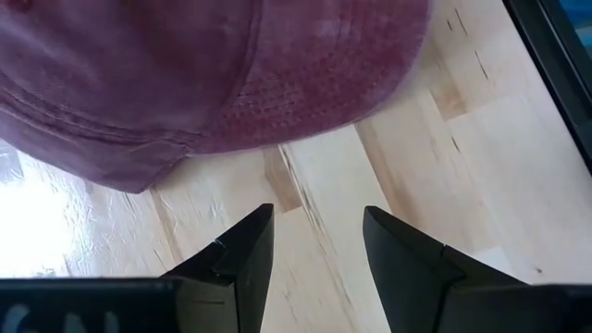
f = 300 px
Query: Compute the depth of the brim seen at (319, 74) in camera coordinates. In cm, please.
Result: about 16.3 centimetres
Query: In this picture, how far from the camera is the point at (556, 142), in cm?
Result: about 14.8 centimetres
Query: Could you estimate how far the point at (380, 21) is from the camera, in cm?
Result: about 15.8 centimetres
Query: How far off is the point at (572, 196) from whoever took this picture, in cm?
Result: about 14.6 centimetres
